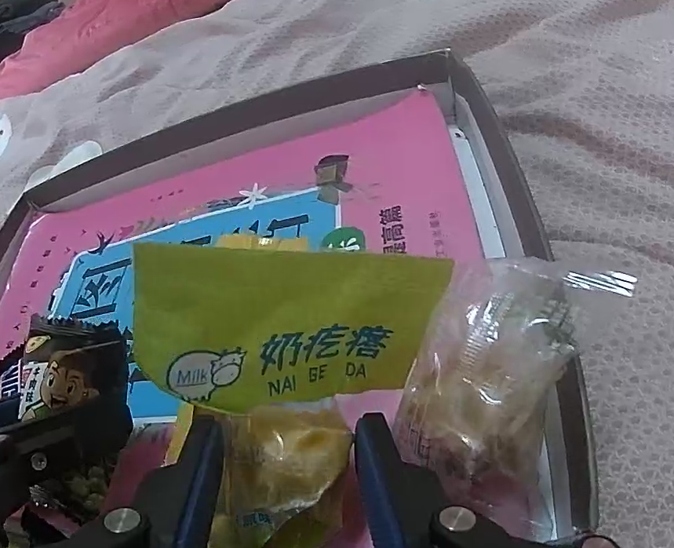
Which sits closer to the camera, the spot at (x=88, y=391) or the lime-green milk-candy packet near (x=287, y=326), in this frame?

the lime-green milk-candy packet near (x=287, y=326)

